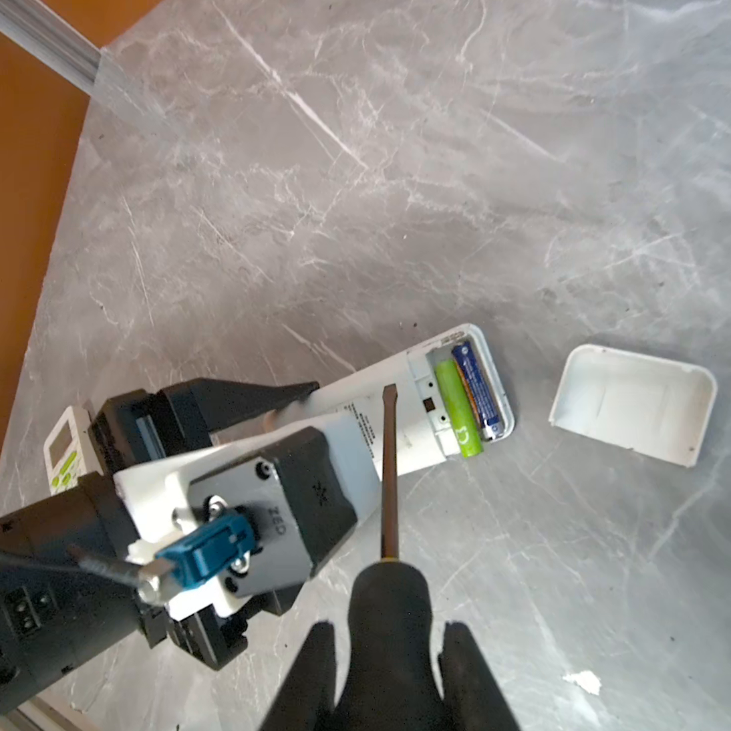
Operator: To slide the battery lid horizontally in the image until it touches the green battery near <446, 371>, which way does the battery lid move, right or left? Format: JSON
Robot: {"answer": "left"}
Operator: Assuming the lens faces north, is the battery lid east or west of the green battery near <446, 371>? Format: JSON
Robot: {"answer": "east"}
